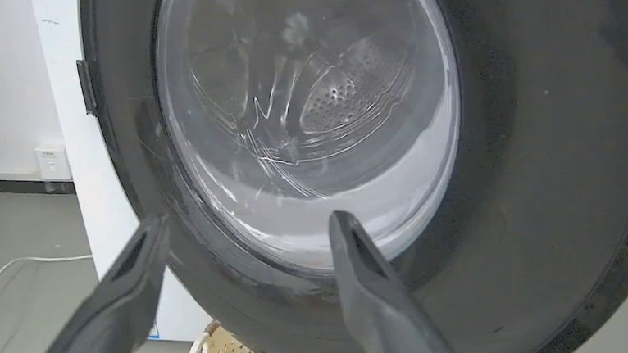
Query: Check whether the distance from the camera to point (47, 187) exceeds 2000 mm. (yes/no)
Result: No
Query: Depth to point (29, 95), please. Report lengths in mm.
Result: 988 mm
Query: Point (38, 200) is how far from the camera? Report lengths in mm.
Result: 1089 mm
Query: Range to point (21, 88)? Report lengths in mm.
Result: 977 mm
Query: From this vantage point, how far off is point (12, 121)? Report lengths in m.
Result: 1.017 m
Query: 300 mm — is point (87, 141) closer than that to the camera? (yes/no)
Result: No
